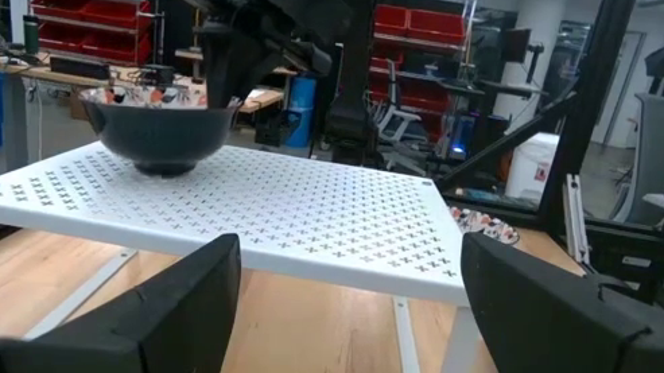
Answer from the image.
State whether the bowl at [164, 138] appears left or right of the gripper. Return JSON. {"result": "left"}
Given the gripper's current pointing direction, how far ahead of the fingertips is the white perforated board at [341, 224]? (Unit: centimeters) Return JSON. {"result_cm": 16.8}
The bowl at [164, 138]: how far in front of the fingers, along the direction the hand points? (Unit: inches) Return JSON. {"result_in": 7.6}
